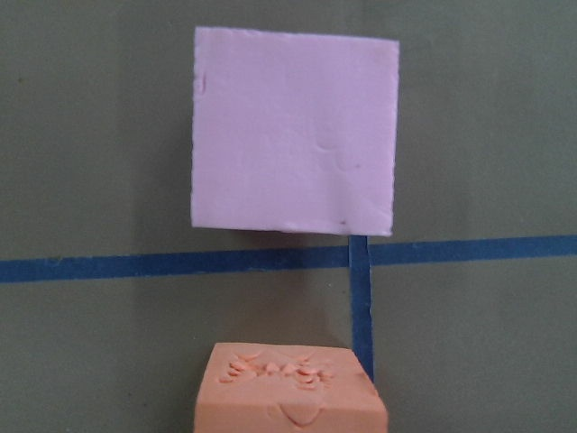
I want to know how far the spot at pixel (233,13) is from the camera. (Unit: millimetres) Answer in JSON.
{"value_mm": 181}
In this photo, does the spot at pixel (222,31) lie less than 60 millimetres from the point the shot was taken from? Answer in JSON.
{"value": false}
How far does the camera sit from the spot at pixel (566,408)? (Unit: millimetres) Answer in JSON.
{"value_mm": 198}
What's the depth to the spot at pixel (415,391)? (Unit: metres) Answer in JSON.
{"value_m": 0.193}
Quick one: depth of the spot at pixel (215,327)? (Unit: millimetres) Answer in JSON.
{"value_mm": 186}
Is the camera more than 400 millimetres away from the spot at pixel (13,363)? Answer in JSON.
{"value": false}
